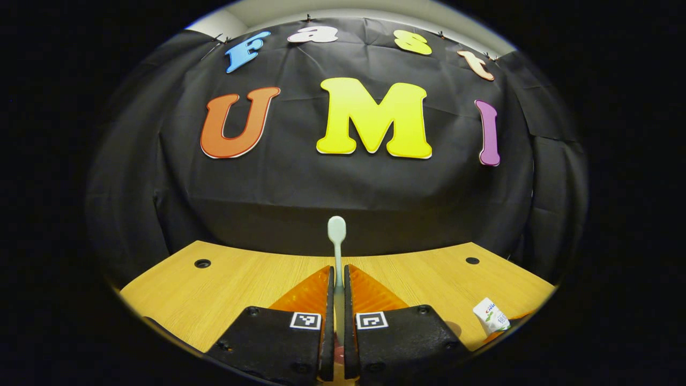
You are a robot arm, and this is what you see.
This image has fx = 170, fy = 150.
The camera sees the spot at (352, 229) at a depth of 0.465 m.
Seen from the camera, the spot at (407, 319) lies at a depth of 0.057 m.
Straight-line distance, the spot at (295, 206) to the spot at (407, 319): 0.420 m.
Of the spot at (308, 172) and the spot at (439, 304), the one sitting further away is the spot at (308, 172).
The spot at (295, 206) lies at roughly 0.446 m from the camera.
